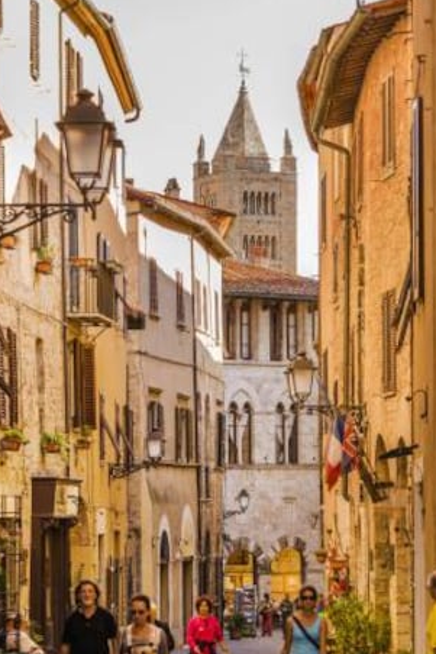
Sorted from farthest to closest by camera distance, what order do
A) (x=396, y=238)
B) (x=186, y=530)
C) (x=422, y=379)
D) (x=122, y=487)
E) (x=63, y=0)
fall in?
(x=186, y=530), (x=122, y=487), (x=63, y=0), (x=396, y=238), (x=422, y=379)

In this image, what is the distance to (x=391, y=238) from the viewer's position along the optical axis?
30071 mm

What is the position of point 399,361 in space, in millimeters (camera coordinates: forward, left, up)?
(28977, -2251, -432)

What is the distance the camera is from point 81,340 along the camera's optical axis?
1533 inches

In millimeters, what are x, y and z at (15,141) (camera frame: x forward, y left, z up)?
(31703, 2752, 2516)

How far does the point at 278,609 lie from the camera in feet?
241

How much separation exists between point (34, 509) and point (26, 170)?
15.8 ft

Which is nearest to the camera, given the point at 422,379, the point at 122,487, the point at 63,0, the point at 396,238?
the point at 422,379

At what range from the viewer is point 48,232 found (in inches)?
1398

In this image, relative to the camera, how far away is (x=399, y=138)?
29.4 metres

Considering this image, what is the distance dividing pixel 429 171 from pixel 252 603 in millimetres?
56705

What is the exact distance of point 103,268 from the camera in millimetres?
40751

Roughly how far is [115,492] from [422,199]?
25.7m

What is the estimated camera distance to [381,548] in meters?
31.6

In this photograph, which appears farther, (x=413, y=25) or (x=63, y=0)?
(x=63, y=0)

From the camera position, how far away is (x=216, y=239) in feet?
205

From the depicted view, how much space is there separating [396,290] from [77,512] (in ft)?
24.0

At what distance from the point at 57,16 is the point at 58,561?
28.6 feet

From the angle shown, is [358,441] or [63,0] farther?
[63,0]

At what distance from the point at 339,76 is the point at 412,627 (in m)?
10.5

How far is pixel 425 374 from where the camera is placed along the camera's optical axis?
20789mm

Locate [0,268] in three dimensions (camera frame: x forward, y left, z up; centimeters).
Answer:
(2992, 279, 74)

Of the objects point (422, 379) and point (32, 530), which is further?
point (32, 530)
